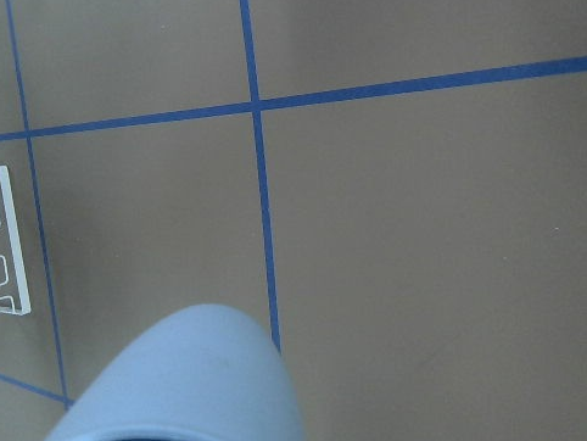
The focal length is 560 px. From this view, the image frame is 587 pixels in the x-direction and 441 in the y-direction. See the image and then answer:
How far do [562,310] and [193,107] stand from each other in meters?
0.388

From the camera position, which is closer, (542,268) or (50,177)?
(542,268)

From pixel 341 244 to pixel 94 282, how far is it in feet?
1.255

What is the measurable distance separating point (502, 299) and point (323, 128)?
0.205m

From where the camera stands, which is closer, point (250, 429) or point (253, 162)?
point (250, 429)

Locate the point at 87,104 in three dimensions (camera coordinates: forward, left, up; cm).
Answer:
(67.8, 25.5, 14.4)

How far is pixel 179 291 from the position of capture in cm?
64.8

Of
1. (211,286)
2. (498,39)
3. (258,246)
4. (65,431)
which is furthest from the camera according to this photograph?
(211,286)

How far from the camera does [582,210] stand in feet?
1.337

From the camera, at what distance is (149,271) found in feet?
2.202

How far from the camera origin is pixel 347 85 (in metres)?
0.486

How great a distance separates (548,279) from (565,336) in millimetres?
44

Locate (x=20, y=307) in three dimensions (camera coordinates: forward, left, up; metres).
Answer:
(0.848, 0.423, -0.135)

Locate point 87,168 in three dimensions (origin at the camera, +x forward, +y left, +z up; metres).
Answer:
(0.702, 0.263, 0.066)

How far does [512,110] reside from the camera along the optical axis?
0.420m

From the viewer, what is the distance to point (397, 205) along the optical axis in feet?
1.580

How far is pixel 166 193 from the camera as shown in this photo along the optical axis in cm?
63.2

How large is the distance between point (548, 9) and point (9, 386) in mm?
937

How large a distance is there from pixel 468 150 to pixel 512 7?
106mm

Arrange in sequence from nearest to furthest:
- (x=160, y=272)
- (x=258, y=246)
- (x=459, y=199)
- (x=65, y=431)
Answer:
(x=65, y=431)
(x=459, y=199)
(x=258, y=246)
(x=160, y=272)

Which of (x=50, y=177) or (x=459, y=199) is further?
(x=50, y=177)

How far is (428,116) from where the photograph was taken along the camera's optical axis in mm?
453

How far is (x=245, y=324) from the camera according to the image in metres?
0.190
